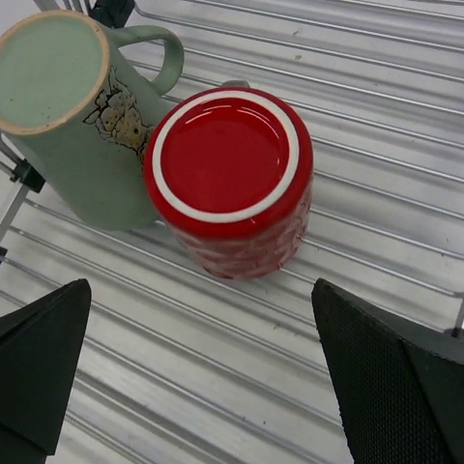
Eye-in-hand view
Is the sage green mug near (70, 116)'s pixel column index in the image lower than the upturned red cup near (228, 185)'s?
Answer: yes
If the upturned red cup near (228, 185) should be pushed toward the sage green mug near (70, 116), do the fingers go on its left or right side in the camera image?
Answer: right
